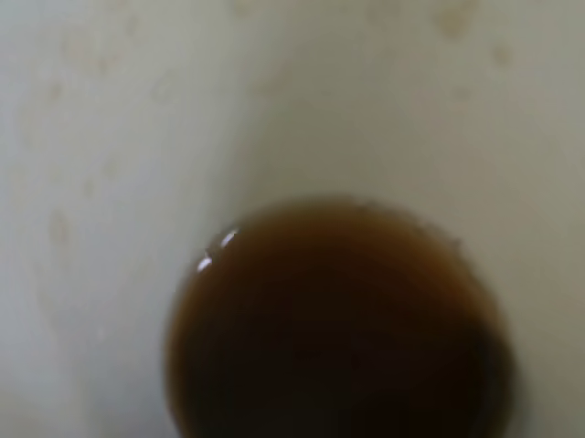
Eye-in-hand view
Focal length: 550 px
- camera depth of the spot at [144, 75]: 15 cm.
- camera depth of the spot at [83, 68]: 14 cm.
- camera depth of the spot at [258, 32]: 16 cm.
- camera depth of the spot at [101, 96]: 14 cm.
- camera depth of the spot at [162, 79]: 15 cm.
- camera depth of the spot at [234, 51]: 16 cm.
